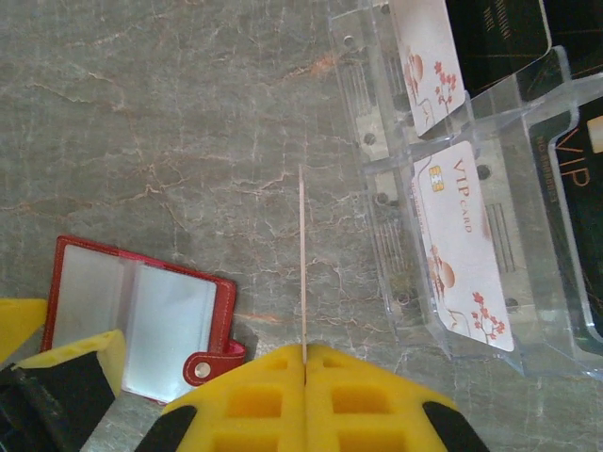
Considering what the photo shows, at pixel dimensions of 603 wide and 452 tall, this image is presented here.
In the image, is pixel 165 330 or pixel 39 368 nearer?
pixel 39 368

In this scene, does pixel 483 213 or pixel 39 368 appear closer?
pixel 483 213

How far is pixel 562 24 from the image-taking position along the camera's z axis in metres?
0.120

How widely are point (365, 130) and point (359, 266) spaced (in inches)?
3.31

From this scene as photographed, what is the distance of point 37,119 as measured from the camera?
29.8 centimetres

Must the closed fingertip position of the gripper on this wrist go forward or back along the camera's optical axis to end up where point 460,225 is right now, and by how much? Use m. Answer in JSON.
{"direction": "forward", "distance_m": 0.065}

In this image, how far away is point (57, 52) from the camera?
0.290m

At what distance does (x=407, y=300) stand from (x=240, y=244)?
0.114 metres

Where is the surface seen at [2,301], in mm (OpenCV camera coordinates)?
(-231, 60, 278)

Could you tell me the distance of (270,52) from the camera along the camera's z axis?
0.240m

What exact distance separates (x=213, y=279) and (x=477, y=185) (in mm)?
179

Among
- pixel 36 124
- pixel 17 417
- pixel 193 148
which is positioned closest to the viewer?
pixel 17 417

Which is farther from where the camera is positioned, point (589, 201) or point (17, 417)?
point (17, 417)

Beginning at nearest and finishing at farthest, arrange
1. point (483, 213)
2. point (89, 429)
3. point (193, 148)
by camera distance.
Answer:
1. point (483, 213)
2. point (89, 429)
3. point (193, 148)

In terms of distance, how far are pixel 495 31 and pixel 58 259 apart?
33.0cm

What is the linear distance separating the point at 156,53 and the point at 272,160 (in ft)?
0.397

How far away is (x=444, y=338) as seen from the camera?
8.53 inches

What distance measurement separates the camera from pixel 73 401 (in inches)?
7.95

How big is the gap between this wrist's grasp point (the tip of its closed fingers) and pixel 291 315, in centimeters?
15.2

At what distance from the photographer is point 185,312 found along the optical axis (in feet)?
0.856

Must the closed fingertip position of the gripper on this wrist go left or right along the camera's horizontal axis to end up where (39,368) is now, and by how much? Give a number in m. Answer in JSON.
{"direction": "left", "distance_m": 0.138}

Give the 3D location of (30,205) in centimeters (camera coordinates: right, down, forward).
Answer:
(-22.9, -1.4, 30.4)

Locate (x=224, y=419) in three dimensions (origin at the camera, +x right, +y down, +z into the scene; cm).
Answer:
(-1.3, 3.3, 6.1)

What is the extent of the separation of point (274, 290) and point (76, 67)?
0.233m

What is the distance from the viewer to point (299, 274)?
24.0 cm

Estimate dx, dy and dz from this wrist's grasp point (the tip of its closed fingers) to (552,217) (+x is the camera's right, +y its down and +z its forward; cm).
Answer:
(9.1, -3.7, 4.2)

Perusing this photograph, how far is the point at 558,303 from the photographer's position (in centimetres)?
13.7
